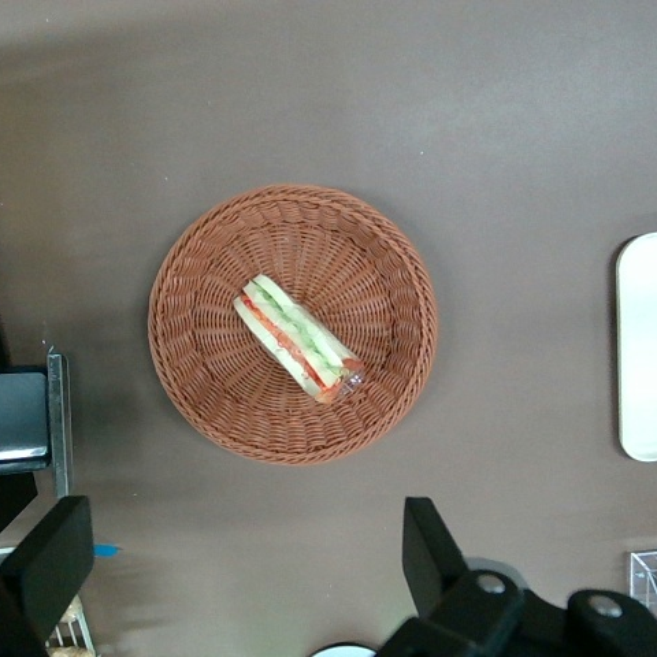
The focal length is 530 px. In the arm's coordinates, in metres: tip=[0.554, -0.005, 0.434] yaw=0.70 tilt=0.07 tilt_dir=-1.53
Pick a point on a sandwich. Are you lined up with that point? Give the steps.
Sandwich: pixel (297, 336)
Spot straight below the gripper: (291, 307)
Offset right in the image ~ 0.006 m
Offset up in the image ~ -0.024 m
Image right, in the arm's axes = (cos(yaw), sin(yaw)) = (cos(0.70), sin(0.70)) = (0.765, 0.644)
Image up, in the arm's axes = (-sin(yaw), cos(yaw)) = (-0.644, 0.765)
Move = offset right * image right + offset up * image up = 0.006 * (0.765, 0.644) + (-0.024) * (-0.644, 0.765) = (0.020, -0.014) m
Target = tip + move = (0.554, -0.005) + (0.020, -0.014) = (0.574, -0.019) m
Distance to move = sqrt(0.020**2 + (-0.014)**2) = 0.024 m
Lined up (within 0.02 m)? 0.024 >= 0.02, so no
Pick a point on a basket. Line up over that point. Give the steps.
Basket: pixel (208, 274)
Spot straight below the gripper: (291, 307)
Offset right in the image ~ -0.090 m
Offset up in the image ~ 0.028 m
Image right, in the arm's axes = (cos(yaw), sin(yaw)) = (cos(0.70), sin(0.70)) = (0.765, 0.644)
Image up, in the arm's axes = (-sin(yaw), cos(yaw)) = (-0.644, 0.765)
Move = offset right * image right + offset up * image up = -0.090 * (0.765, 0.644) + 0.028 * (-0.644, 0.765) = (-0.087, -0.037) m
Target = tip + move = (0.554, -0.005) + (-0.087, -0.037) = (0.467, -0.042) m
Distance to move = sqrt((-0.087)**2 + (-0.037)**2) = 0.095 m
Lined up to begin with (within 0.02 m)? 0.095 >= 0.02, so no
